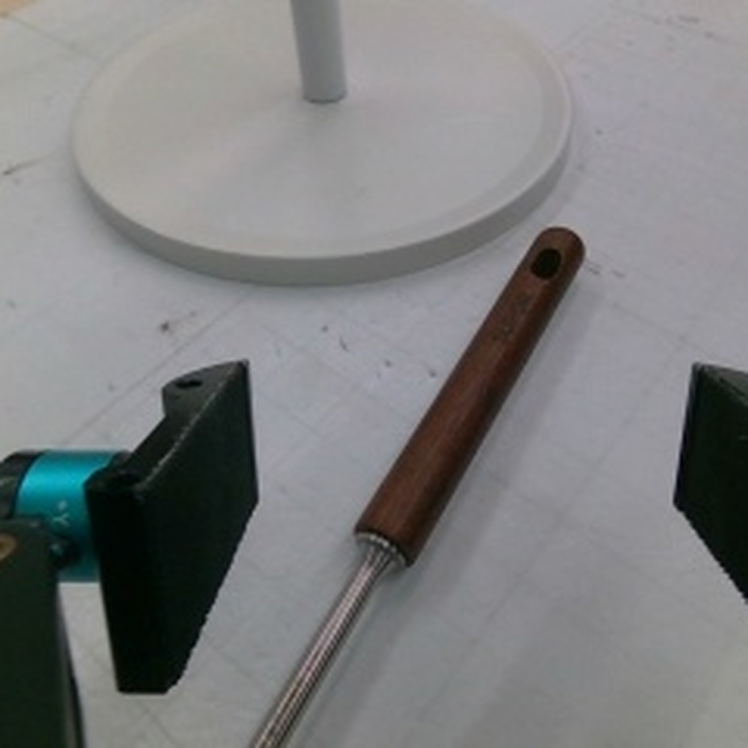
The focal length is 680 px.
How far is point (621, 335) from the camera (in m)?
0.221
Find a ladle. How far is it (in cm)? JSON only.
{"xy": [450, 428], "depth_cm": 18.3}
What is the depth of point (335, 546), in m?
0.178
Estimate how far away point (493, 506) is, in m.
0.185
